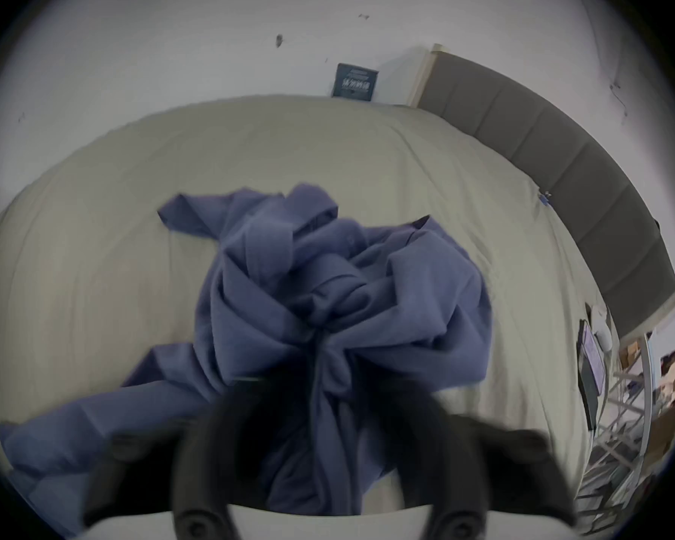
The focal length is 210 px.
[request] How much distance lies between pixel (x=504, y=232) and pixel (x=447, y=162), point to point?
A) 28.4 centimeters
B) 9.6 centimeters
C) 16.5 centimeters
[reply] C) 16.5 centimeters
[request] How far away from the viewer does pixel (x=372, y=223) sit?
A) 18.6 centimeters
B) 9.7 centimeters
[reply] A) 18.6 centimeters
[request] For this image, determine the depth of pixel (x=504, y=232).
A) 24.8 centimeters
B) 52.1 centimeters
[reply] A) 24.8 centimeters
